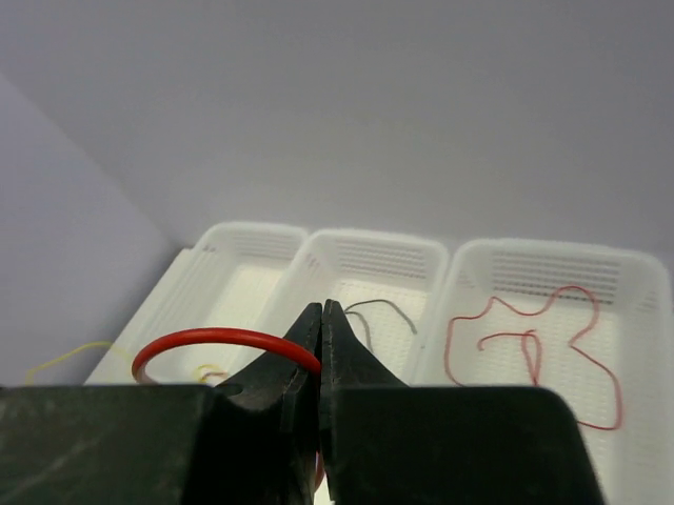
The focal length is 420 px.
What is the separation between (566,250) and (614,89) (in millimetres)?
238

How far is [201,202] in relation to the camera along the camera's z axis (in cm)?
86.5

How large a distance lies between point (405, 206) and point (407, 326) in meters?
0.199

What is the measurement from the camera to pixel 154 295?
38.45 inches

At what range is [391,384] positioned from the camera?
0.078 meters

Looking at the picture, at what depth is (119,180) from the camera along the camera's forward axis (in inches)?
36.34

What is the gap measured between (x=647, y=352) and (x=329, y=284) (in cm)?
49.4

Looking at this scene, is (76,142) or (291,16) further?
(76,142)

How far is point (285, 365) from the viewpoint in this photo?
9.0 cm

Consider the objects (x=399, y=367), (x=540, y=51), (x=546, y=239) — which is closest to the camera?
(x=540, y=51)

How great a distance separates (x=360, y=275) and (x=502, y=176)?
333 millimetres

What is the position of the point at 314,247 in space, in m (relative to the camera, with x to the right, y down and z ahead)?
(-0.045, -0.014, 0.753)

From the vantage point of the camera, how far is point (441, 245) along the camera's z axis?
0.653m

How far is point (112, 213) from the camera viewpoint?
0.932m

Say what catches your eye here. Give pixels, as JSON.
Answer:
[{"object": "red cable", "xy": [221, 337]}]

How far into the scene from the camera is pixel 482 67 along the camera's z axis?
16.79 inches

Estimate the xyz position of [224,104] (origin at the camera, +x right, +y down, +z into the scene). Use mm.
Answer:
(-169, -224, 613)

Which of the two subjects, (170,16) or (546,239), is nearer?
(170,16)
